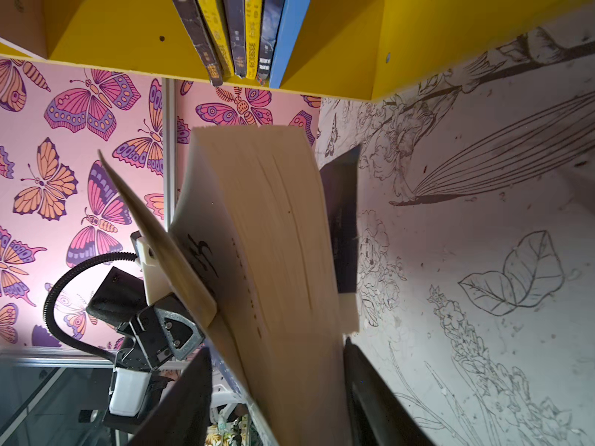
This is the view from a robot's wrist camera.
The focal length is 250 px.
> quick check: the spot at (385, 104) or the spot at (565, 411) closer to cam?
spot at (565, 411)
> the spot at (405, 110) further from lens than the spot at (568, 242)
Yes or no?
Yes.
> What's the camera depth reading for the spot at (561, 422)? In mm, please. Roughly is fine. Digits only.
135
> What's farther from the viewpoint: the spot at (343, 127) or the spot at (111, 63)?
spot at (343, 127)
